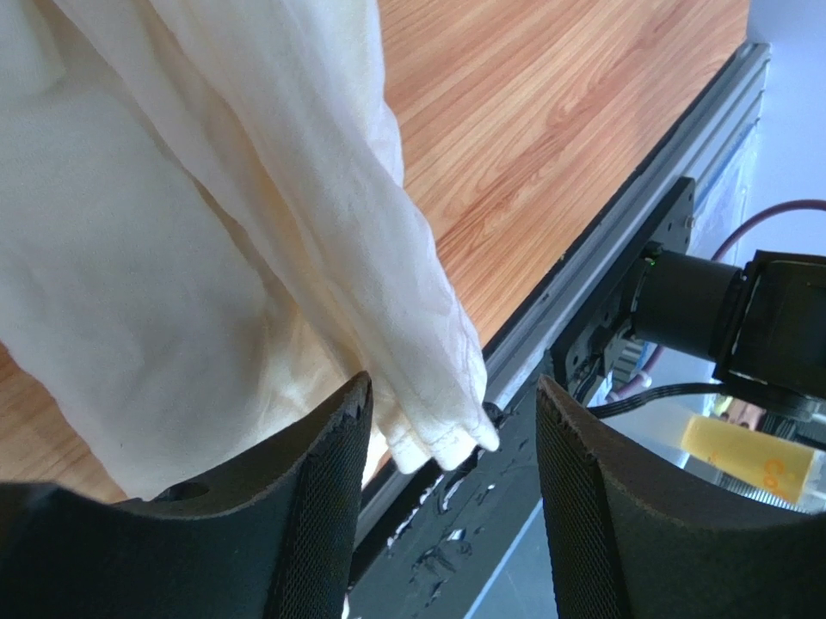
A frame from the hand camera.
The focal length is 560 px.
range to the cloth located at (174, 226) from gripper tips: 7.7 cm
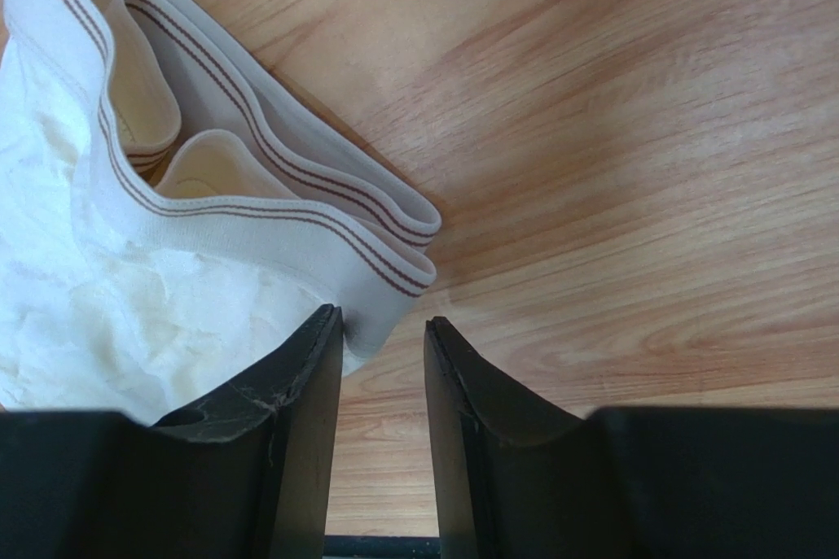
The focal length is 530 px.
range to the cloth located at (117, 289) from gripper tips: 11.4 cm
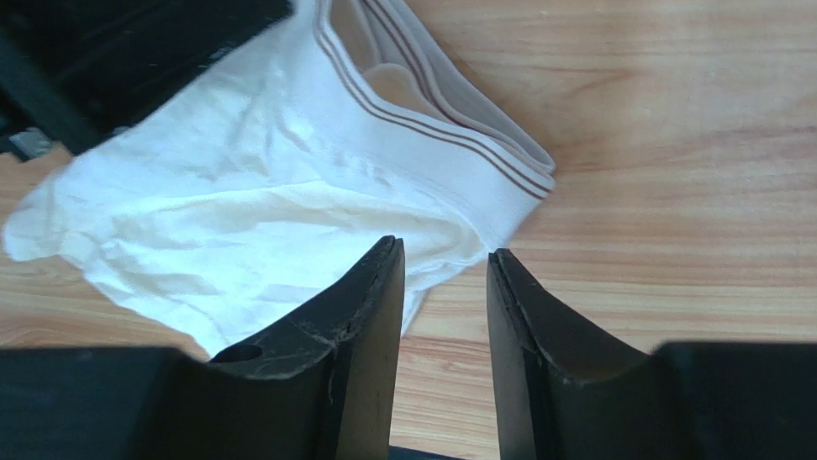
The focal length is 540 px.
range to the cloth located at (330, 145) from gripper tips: 7.8 cm
